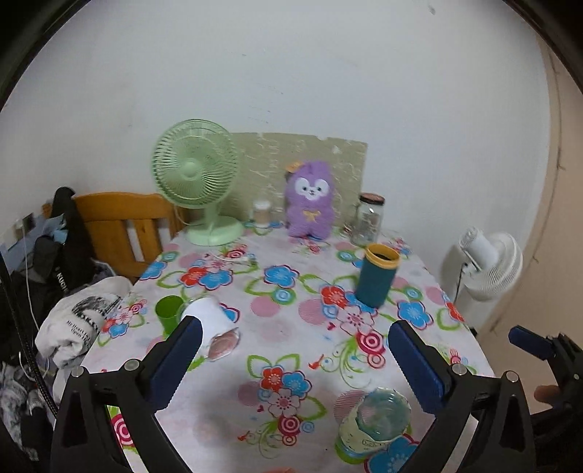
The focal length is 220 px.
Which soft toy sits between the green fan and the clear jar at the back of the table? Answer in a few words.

A purple plush toy

Find the depth of the wooden chair at (x=120, y=229). [cm]

About 69.1 centimetres.

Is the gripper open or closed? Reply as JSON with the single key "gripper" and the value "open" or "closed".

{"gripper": "open"}

How much distance separates the camera from the point at (x=375, y=424)? [cm]

About 15.7 centimetres.

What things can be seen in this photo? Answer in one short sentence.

A floral-covered table holds a green fan, a purple plush toy, a clear jar, some cups and other small items, with a wooden chair and a white fan nearby.

